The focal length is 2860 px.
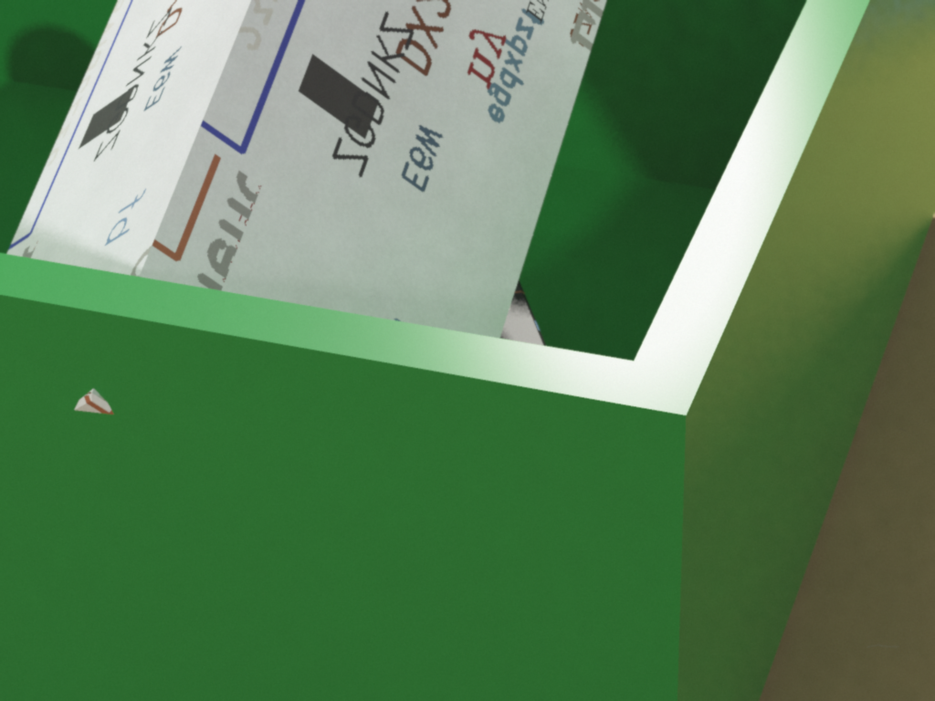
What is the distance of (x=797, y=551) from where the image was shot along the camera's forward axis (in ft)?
1.928

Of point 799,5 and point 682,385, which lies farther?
point 799,5

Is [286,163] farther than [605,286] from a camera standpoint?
No

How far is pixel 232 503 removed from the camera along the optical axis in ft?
1.606

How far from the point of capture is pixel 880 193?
2.026 ft

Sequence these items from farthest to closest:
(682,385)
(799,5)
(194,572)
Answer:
(799,5) → (194,572) → (682,385)

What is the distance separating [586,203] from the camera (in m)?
0.718

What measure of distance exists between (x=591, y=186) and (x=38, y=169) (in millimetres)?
142

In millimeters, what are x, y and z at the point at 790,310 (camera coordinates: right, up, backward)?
(60, 7, -528)

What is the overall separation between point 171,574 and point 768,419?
0.112m

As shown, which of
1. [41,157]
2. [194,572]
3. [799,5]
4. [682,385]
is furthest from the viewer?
[41,157]

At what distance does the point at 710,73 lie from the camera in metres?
0.703

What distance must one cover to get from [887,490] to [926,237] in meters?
0.103

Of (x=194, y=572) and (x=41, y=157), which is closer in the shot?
(x=194, y=572)

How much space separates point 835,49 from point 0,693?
0.198 meters

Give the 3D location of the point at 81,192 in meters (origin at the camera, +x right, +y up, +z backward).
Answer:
(-0.074, 0.030, -0.551)

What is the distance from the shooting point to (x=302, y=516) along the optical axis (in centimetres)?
48.6

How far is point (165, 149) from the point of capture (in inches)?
20.64

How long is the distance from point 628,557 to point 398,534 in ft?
0.132

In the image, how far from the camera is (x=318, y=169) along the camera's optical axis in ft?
1.740

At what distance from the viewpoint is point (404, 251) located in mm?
537

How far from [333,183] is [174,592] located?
3.25 inches

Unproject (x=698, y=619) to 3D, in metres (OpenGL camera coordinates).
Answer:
(0.039, -0.046, -0.489)
